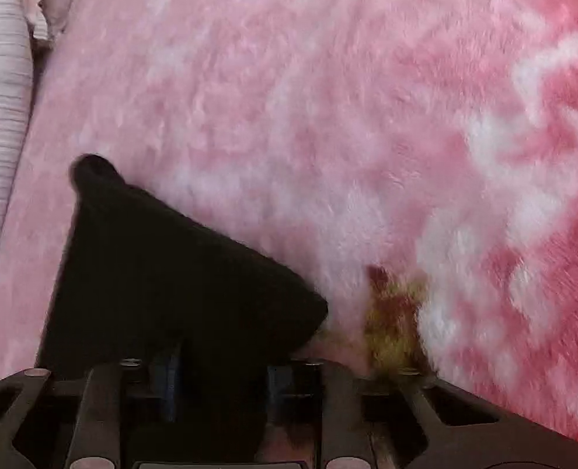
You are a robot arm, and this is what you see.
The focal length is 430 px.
lens-to-spot at (234, 25) distance (cm) ... 23.1
lens-to-spot at (220, 182) distance (cm) ... 20.6
lens-to-spot at (344, 28) distance (cm) ... 16.3
lens-to-spot at (188, 150) distance (cm) ... 23.5
lens-to-spot at (192, 151) distance (cm) ... 23.2
lens-to-spot at (458, 403) distance (cm) ... 7.8
the spot at (344, 28) distance from the spot at (458, 403) (cm) ... 14.5
the spot at (188, 150) to the spot at (234, 25) dist (cm) ... 8.0
